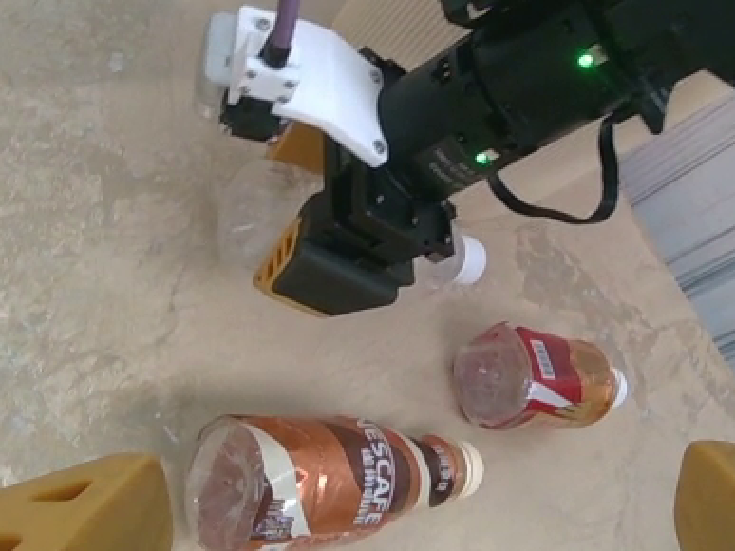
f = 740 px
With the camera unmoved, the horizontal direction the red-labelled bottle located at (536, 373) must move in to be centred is left.
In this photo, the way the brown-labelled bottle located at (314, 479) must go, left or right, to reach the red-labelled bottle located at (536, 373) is right.
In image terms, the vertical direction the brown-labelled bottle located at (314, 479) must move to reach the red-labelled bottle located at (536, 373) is up.
